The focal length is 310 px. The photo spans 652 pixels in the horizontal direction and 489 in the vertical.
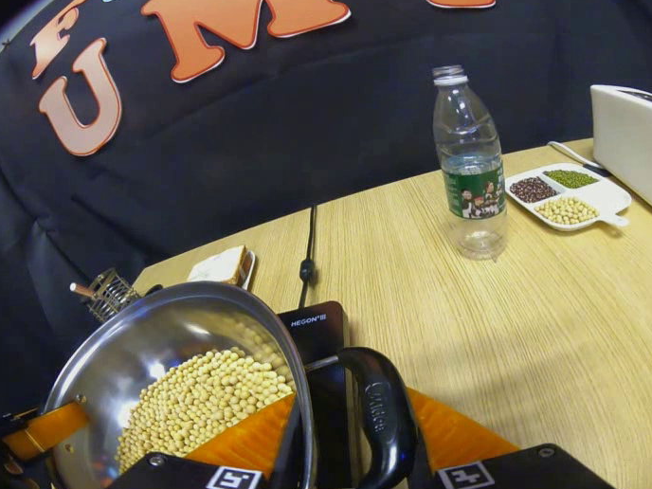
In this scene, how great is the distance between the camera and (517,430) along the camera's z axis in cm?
14.0

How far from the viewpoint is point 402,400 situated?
101mm

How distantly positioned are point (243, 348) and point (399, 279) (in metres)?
0.190

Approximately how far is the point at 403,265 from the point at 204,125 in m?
0.458

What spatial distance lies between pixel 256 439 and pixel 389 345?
0.190 m

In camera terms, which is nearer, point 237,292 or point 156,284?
point 237,292

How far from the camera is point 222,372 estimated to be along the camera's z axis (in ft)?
0.664

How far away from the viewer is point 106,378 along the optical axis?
0.674 ft

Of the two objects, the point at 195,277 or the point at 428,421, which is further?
the point at 195,277

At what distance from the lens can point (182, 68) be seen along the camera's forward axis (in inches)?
16.74

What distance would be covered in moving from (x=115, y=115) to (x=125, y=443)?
2.022ft

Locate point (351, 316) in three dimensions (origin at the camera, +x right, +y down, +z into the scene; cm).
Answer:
(2.6, 8.5, 30.5)

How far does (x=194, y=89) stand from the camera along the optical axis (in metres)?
0.457

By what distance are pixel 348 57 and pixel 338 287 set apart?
451 mm

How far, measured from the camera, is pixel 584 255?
23.7 cm

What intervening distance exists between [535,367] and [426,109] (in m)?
0.520

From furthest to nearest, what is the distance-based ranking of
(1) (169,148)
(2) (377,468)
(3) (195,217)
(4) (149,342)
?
(3) (195,217) > (1) (169,148) > (4) (149,342) > (2) (377,468)

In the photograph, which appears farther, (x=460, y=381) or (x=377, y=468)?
(x=460, y=381)

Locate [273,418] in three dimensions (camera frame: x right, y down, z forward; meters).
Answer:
(-0.023, 0.081, 0.105)

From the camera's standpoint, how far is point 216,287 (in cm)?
20.8

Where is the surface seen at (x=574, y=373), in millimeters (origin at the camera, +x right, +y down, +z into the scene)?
(189, 109, 152)

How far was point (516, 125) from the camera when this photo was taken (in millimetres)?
496

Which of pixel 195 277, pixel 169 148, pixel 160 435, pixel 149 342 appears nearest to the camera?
pixel 160 435
